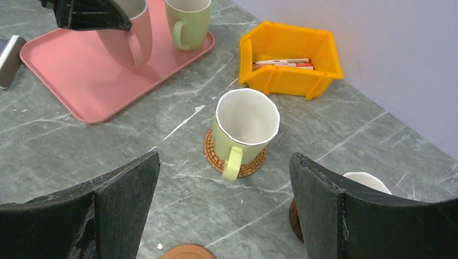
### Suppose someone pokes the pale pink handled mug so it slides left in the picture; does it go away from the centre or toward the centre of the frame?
away from the centre

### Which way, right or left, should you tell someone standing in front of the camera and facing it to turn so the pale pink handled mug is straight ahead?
right

